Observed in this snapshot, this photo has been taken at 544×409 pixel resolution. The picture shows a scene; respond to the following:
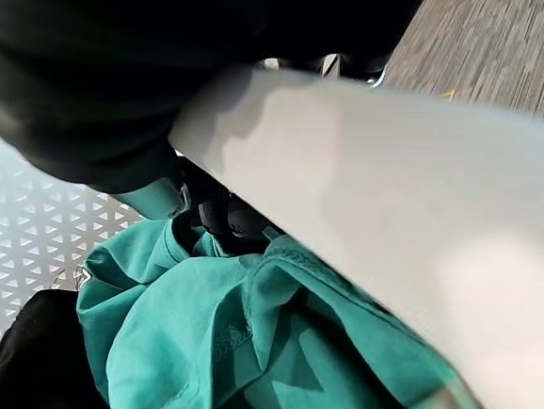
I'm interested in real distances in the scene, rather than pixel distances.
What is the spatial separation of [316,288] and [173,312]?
0.246ft

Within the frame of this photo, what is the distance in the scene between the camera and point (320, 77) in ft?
0.213

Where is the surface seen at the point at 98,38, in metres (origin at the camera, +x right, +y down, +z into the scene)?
(-0.026, -0.025, 0.045)

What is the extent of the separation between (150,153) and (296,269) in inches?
1.87

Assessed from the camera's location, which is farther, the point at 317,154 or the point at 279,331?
the point at 279,331

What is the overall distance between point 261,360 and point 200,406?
2.3 cm

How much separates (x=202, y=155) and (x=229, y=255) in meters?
0.054

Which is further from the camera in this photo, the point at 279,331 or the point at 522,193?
the point at 279,331

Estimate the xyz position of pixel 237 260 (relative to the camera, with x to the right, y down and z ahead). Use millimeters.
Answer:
(-13, 21, 113)

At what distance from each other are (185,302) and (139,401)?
3.9cm

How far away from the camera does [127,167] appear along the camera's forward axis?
7.0 cm

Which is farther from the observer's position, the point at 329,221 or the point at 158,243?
the point at 158,243

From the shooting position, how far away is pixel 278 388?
0.294 feet

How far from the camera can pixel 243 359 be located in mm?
94

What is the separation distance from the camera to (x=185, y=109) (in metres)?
0.078

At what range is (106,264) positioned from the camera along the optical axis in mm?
170

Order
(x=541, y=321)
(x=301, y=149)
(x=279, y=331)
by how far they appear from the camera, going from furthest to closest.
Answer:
(x=279, y=331) → (x=301, y=149) → (x=541, y=321)

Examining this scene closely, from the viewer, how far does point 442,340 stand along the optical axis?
0.175 feet

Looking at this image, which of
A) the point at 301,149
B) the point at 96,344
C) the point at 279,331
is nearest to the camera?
the point at 301,149

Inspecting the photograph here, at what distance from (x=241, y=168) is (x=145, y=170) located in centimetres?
2.4

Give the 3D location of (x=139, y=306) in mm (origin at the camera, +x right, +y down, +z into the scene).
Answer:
(-65, 50, 143)

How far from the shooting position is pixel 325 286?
0.072 m

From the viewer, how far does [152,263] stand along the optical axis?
15.0cm
